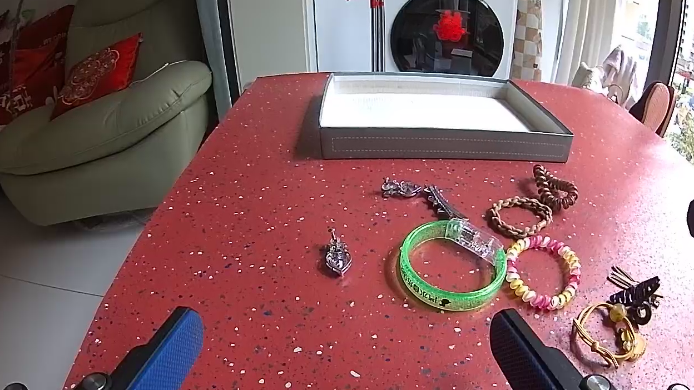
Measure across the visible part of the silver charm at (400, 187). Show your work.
Actual size ≈ 3.8 cm
Edges: (381, 187), (424, 187)
Apparent size = 424 − 381 = 43 px
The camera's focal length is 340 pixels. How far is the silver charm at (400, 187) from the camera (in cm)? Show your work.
Distance from the camera = focal length × actual size / apparent size = 340 × 3.8 / 43 = 30.0 cm
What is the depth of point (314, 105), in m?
0.492
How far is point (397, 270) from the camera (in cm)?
23.5
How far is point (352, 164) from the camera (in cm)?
34.9
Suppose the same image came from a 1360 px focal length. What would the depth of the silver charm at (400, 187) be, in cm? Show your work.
Distance from the camera = focal length × actual size / apparent size = 1360 × 3.8 / 43 = 120.2 cm
